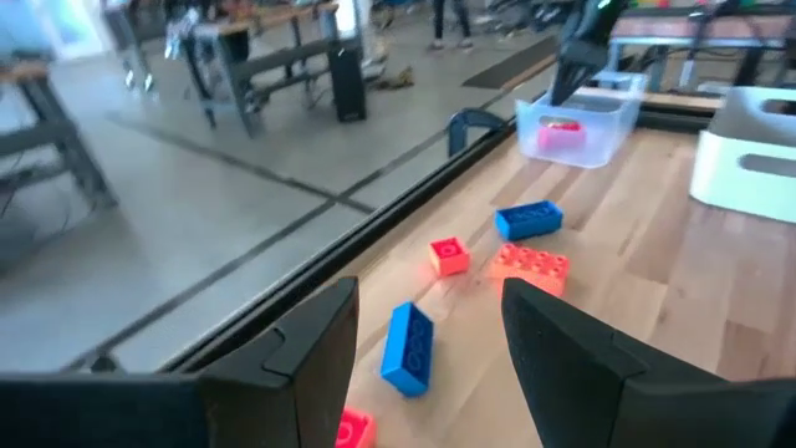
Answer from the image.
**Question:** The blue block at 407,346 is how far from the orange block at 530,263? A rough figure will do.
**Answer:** about 0.15 metres

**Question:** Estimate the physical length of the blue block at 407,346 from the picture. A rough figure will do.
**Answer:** about 0.07 metres

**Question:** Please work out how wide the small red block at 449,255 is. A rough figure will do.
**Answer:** about 0.04 metres

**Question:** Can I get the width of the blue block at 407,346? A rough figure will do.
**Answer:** about 0.04 metres

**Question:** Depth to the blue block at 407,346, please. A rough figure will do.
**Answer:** about 0.30 metres

